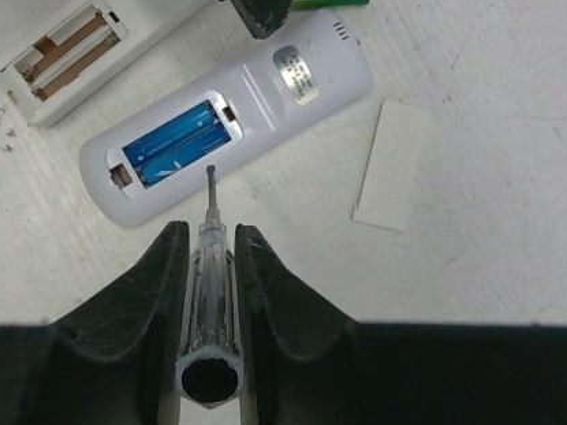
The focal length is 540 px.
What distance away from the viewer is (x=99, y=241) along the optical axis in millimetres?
255

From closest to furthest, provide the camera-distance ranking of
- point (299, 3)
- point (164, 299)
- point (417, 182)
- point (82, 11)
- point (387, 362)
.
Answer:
point (387, 362) → point (164, 299) → point (82, 11) → point (299, 3) → point (417, 182)

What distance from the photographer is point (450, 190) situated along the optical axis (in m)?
0.279

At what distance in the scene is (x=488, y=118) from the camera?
27.8cm

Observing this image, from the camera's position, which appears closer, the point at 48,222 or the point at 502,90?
the point at 48,222

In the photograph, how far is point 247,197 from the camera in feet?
0.866

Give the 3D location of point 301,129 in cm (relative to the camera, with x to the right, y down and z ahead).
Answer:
(0.8, -3.9, 25.2)

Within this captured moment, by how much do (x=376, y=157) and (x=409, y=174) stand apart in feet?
0.059

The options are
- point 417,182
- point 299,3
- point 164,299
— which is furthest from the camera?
point 417,182

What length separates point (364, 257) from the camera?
0.904 feet

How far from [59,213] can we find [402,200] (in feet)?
0.549

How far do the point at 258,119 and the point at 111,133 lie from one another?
67mm

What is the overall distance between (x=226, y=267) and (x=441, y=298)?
180 mm

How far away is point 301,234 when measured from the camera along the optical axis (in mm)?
270

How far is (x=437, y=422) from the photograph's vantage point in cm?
3.3

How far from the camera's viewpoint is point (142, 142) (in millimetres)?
235

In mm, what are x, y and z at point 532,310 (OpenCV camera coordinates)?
(125, 49, 291)

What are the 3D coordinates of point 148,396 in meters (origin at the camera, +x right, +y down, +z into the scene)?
(-0.016, 0.021, 0.062)

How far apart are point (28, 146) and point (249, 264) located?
0.183 meters

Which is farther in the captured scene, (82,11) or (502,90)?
(502,90)

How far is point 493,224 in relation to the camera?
28.4cm

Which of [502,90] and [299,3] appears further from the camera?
[502,90]
